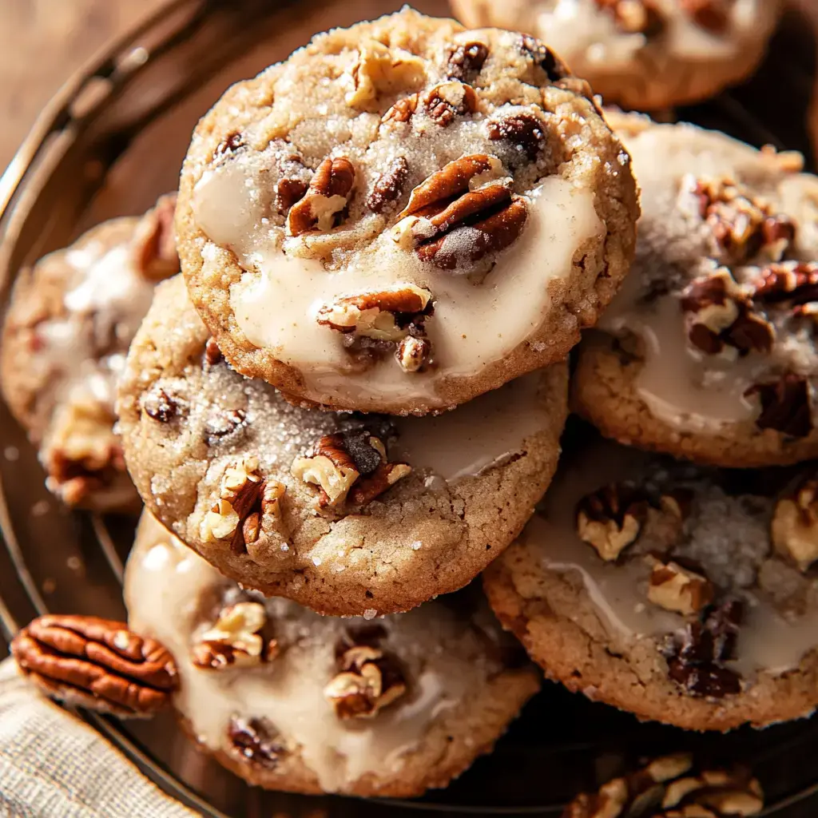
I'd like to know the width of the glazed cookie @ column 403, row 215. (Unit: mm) 77 mm.
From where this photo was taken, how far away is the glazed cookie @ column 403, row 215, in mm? 241 mm.
